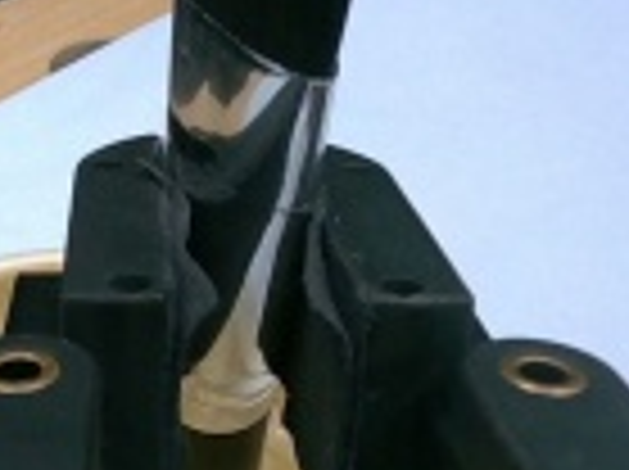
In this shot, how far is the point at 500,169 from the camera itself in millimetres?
363

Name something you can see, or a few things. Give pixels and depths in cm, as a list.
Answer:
- black-bristled makeup brush (242, 155): 9.5 cm

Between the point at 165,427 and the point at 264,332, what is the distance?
2.1 centimetres

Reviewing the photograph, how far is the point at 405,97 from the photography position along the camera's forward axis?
0.397m

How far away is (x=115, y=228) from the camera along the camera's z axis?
0.092 m

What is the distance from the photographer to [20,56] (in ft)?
1.429

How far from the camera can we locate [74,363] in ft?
0.246

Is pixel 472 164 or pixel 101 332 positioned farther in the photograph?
pixel 472 164

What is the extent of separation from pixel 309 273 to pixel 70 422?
3.6cm

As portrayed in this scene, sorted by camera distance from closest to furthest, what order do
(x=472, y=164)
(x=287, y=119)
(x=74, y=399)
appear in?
(x=74, y=399) < (x=287, y=119) < (x=472, y=164)

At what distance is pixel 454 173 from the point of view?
0.358 metres

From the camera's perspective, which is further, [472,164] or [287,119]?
[472,164]

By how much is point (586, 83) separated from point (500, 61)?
35mm

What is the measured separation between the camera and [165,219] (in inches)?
3.77

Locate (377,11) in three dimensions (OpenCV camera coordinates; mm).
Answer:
(26, -100, 454)

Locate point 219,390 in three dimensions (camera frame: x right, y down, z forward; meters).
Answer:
(-0.010, 0.017, 0.105)

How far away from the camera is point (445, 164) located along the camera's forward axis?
1.184 feet

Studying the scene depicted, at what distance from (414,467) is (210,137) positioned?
3.6 cm
